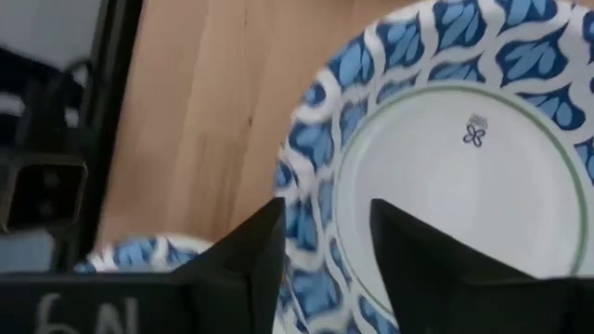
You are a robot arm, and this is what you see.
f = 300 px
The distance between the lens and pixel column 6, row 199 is 16 centimetres.
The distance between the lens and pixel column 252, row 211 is 20 centimetres.
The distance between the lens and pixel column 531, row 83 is 15 centimetres.
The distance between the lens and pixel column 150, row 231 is 21 centimetres.
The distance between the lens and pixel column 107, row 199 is 21 centimetres.
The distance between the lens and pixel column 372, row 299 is 14 centimetres.
